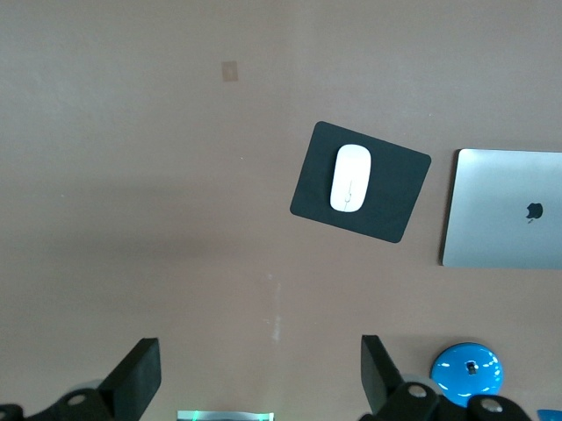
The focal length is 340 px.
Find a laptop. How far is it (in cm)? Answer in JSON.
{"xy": [506, 201], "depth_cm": 58.8}
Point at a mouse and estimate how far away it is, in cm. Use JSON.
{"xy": [352, 171], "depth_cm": 55.4}
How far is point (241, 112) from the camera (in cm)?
54.9
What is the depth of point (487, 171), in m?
0.575
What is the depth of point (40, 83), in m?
0.529
